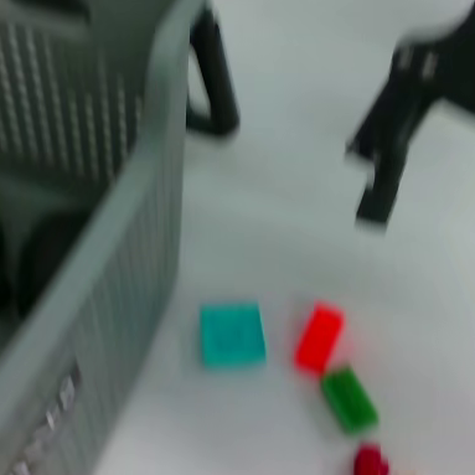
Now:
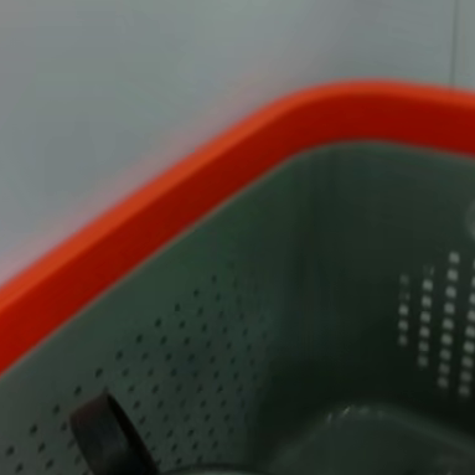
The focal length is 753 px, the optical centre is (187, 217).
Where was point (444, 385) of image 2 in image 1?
out of view
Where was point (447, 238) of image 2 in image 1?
out of view
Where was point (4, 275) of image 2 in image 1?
out of view
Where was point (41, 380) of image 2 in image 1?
out of view
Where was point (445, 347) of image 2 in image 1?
out of view
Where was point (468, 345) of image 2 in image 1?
out of view
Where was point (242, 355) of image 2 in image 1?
out of view
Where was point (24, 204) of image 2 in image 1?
out of view
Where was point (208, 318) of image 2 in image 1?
out of view
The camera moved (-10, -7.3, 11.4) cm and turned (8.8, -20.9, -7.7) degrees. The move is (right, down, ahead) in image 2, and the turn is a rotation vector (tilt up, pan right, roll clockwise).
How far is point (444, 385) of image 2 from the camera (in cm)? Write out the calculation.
Match in image 1: out of view, so can't triangulate
Depth ≈ 35.0 cm
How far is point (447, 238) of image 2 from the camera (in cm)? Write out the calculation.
Match in image 1: out of view, so can't triangulate
Depth ≈ 30.4 cm
